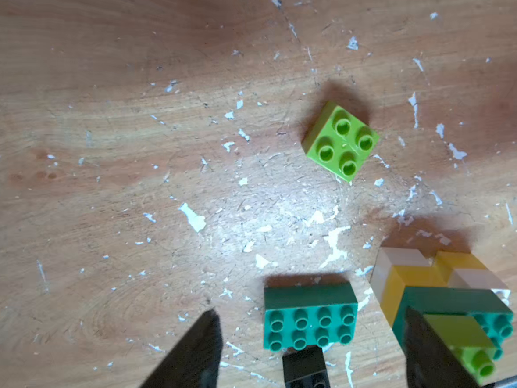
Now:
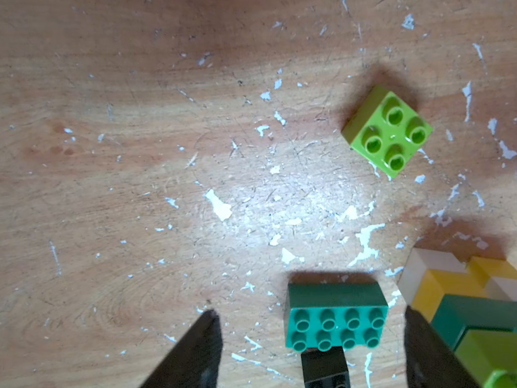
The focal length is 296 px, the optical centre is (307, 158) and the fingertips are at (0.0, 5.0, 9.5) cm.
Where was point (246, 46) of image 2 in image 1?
[208, 73]
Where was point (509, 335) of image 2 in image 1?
[464, 318]
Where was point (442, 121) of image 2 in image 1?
[393, 129]
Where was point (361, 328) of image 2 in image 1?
[334, 325]
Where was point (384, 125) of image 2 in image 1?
[335, 135]
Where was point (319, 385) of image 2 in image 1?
[299, 384]
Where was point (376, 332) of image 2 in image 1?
[348, 328]
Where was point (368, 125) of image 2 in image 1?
[321, 136]
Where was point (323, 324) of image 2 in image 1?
[297, 323]
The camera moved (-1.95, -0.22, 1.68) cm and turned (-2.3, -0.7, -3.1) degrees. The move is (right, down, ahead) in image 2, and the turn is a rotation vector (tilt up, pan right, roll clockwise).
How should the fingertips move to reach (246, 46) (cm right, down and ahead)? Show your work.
Match in image 1: (208, 73)
Lens distortion: small
Without the rotation = (208, 73) rotated by (2.3, 0.7, 3.1) degrees = (216, 55)
Shift in x = 216 − 246 = -30 px
Pixels from centre = 216 − 307 = -91 px
Depth = (focal length × move right − pixels from centre × move ahead) / shift = (296 × (-1.95) − (-91) × 1.68) / (-30) = (-577.2 − (-152.88)) / (-30) = -424.32 / (-30) = 14.1 cm
Right of the camera ≈ -2.9 cm
Down from the camera ≈ -5.0 cm
Offset = (right, down, depth) − fingertips = (-2.9, -5.0, 14.1) − (0.0, 5.0, 9.5) = (-2.9, -10.0, 4.6) cm
Between the fingers? no
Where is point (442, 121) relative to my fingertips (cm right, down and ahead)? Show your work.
Match in image 1: (393, 129)
Lens distortion: small
Without the rotation = (393, 129) rotated by (2.3, 0.7, 3.1) degrees = (399, 122)
Shift in x = 399 − 442 = -43 px
Pixels from centre = 399 − 307 = 92 px
Depth = (focal length × move right − pixels from centre × move ahead) / shift = (296 × (-1.95) − 92 × 1.68) / (-43) = (-577.2 − 154.56) / (-43) = -731.76 / (-43) = 17.0 cm
Right of the camera ≈ 7.7 cm
Down from the camera ≈ -1.9 cm
Offset = (right, down, depth) − fingertips = (7.7, -1.9, 17.0) − (0.0, 5.0, 9.5) = (7.7, -6.9, 7.5) cm
Between the fingers? no
